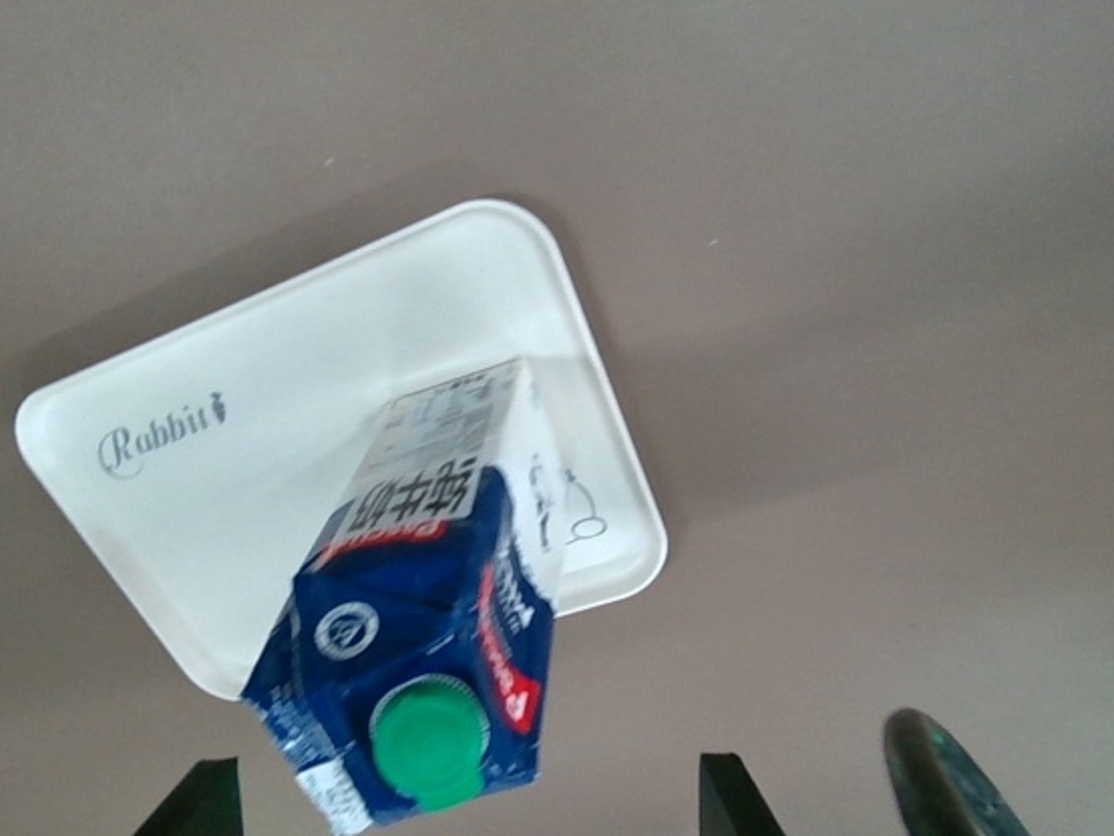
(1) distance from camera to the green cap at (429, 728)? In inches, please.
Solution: Approximately 8.5 in.
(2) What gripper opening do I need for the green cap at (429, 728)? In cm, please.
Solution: Approximately 3.1 cm.
